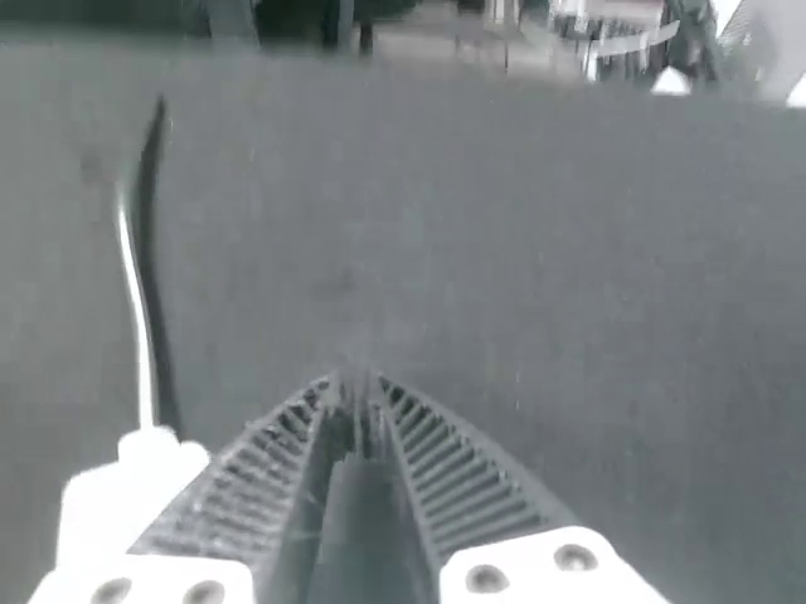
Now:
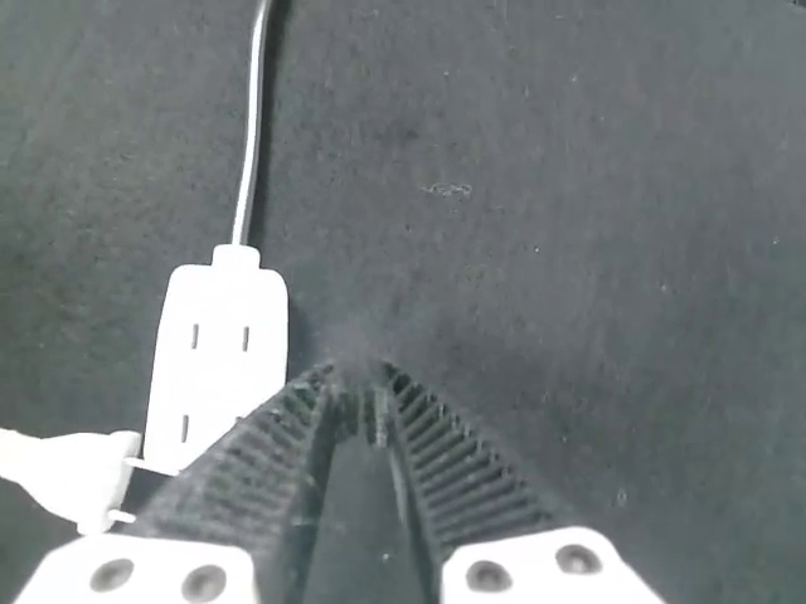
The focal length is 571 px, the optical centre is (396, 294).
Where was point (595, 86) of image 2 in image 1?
[545, 188]
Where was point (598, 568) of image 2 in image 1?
on the gripper
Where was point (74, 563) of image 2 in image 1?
on the gripper
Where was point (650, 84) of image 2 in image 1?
[605, 176]
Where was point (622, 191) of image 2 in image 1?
[607, 289]
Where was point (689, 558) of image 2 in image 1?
out of view
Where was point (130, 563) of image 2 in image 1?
on the gripper
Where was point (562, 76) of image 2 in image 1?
[507, 185]
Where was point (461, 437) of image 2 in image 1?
on the gripper
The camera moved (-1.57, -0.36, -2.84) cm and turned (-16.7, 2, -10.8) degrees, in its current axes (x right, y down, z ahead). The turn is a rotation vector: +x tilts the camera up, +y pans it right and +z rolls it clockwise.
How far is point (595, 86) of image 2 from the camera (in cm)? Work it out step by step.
Match in image 1: (545, 188)
Lens distortion: small
Corrected for the turn = (545, 188) rotated by (16.7, -2, 10.8) degrees = (572, 36)
Disparity in y = 36 - 86 = -50 px
Pixels from centre = 36 - 294 = -258 px
Depth = (focal length × move down - pixels from centre × move ahead) / disparity = (571 × (-0.36) - (-258) × (-2.84)) / (-50) = (-205.56 - 732.72) / (-50) = -938.28 / (-50) = 18.8 cm
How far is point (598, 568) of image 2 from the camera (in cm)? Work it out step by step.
Match in image 1: it moves with the camera, so can't triangulate
Depth ≈ 7.7 cm
